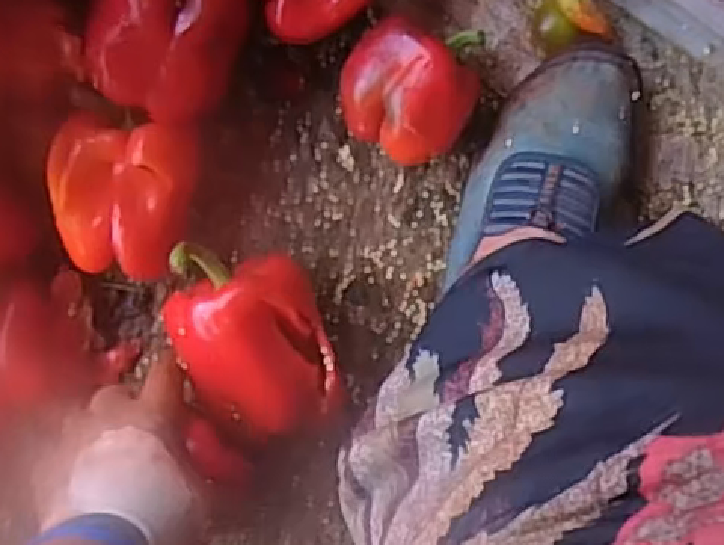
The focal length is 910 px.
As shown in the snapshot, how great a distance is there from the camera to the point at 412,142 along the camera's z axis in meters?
0.547

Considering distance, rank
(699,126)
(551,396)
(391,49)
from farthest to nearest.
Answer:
(699,126) → (391,49) → (551,396)

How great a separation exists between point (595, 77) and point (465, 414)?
409 millimetres

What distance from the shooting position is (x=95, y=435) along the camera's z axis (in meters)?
0.533

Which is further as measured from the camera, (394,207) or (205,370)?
(394,207)

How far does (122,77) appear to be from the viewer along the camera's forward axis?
1.729 ft

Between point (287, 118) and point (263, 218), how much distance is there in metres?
0.069

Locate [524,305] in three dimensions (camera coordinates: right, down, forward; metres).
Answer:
(0.047, 0.010, 0.262)

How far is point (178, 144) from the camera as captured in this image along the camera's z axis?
0.557 meters

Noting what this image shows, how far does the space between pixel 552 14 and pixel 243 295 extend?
268 millimetres

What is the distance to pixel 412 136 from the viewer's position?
1.788ft

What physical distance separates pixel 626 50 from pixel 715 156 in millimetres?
94

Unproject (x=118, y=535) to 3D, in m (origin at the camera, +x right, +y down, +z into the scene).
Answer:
(-0.118, 0.128, 0.454)

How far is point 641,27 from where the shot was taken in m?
0.577

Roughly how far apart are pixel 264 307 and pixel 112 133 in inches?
5.39

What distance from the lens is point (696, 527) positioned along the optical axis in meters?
0.169

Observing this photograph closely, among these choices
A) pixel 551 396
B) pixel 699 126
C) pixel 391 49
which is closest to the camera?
pixel 551 396

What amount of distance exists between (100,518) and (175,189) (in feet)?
0.664

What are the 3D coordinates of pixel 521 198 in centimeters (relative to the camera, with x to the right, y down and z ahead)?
(10.7, -5.0, 60.7)

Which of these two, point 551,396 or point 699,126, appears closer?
point 551,396

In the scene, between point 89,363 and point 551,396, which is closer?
point 551,396

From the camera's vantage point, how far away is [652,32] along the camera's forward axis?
0.578 m

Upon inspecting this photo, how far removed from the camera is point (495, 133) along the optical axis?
0.599 meters
